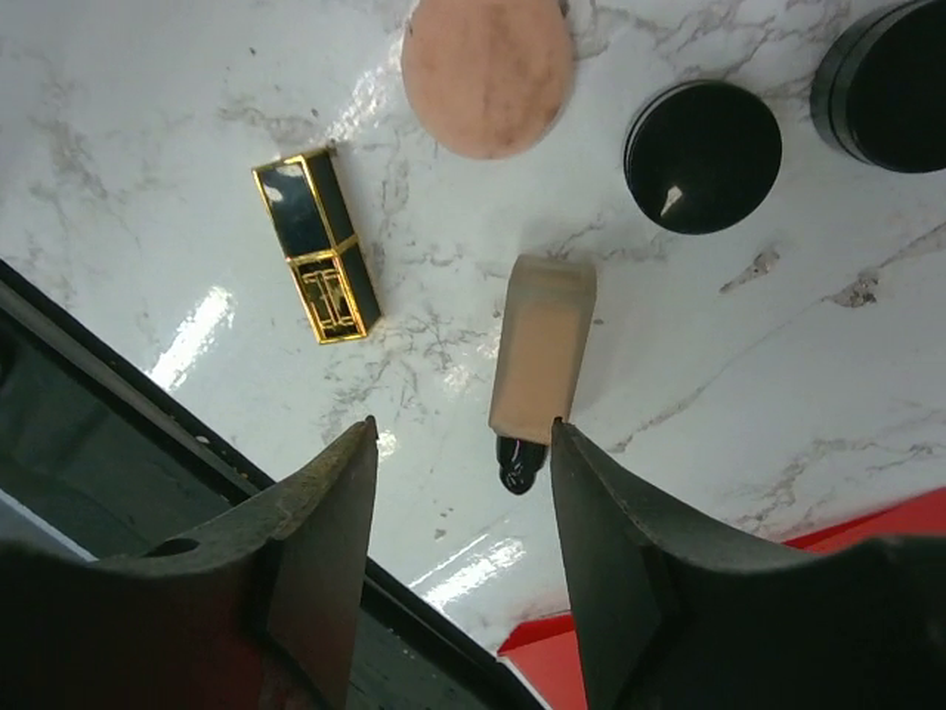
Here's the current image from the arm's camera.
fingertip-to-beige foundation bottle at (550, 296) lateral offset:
right 3 centimeters
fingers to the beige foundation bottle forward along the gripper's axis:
7 centimeters
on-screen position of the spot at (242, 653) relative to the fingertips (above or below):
below
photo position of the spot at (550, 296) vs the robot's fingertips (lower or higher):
higher
